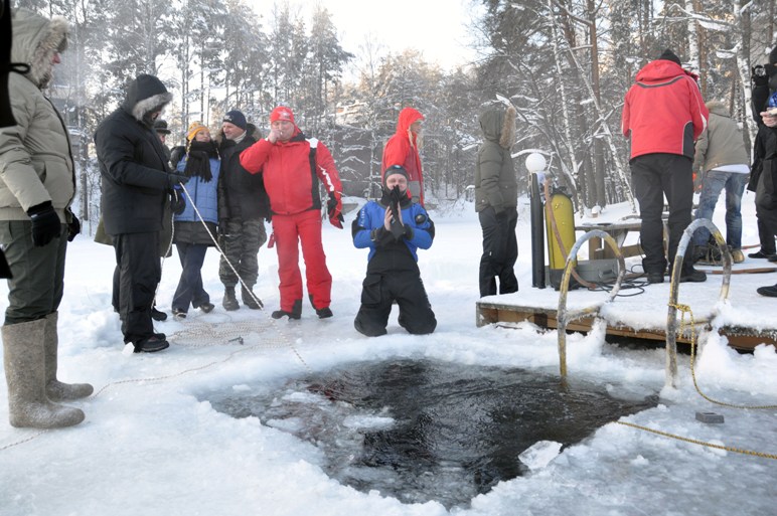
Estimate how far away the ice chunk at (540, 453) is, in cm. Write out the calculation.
Endpoints: (523, 466), (559, 442)
Physical span ≈ 17.1 cm
Span in pixels = sqrt((559 - 523)^2 + (466 - 442)^2) = 43 px
Focal length ≈ 530 px
Distance from the camera = focal length * physical span / span in pixels = 530 * 17.1 / 43 = 210.8 cm
